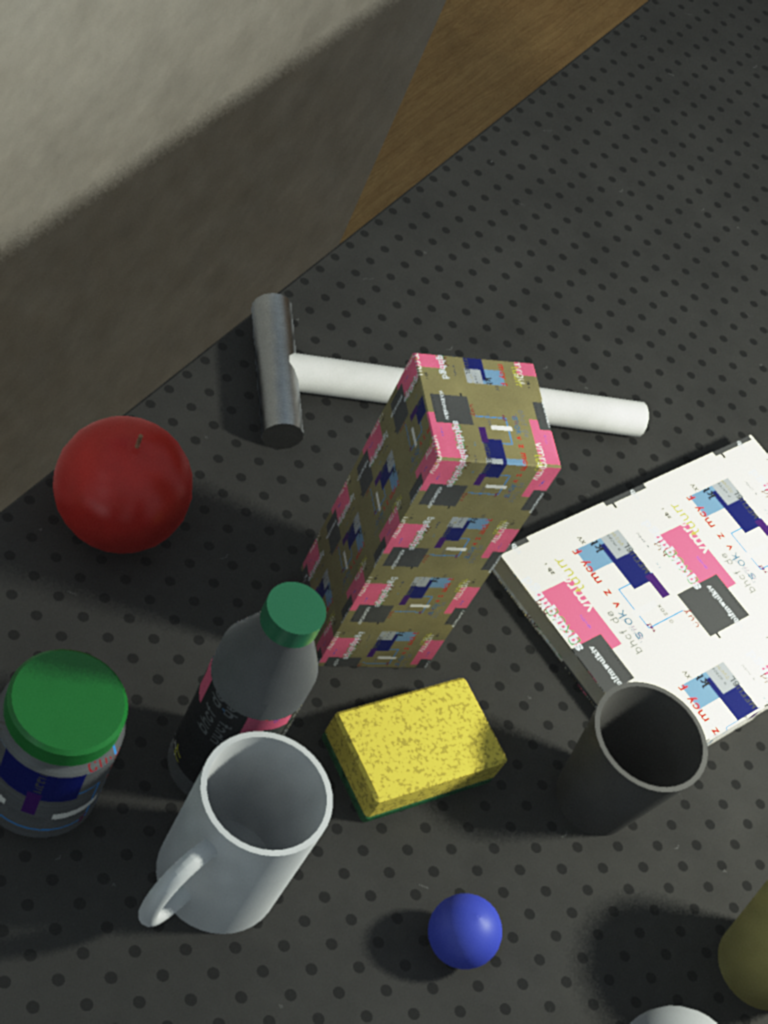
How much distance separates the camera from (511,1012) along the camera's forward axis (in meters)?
0.937

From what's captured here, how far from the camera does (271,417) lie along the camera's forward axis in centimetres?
109.5

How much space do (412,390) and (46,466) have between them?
98.9 centimetres

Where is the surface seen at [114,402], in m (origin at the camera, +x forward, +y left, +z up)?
(1.868, 0.290, 0.118)

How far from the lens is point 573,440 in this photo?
3.947ft

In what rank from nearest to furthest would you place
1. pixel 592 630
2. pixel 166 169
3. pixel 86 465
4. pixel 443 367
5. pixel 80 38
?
1. pixel 443 367
2. pixel 86 465
3. pixel 592 630
4. pixel 80 38
5. pixel 166 169

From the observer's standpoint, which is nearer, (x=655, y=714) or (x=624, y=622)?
(x=655, y=714)

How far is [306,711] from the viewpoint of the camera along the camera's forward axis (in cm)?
100.5

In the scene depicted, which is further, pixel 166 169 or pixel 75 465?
pixel 166 169

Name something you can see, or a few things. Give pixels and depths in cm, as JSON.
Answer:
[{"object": "cup", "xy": [640, 748], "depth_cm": 102.5}, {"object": "box", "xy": [429, 509], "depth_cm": 90.5}]

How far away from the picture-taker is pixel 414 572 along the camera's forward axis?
955mm

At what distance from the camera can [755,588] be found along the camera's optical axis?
1.154m

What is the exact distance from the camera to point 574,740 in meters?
1.055

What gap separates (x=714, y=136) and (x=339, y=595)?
670mm

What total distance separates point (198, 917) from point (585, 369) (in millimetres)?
528

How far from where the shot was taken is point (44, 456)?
1796mm

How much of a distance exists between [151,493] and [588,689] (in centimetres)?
30.2

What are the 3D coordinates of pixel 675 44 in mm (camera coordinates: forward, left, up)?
(1527, -256, 411)
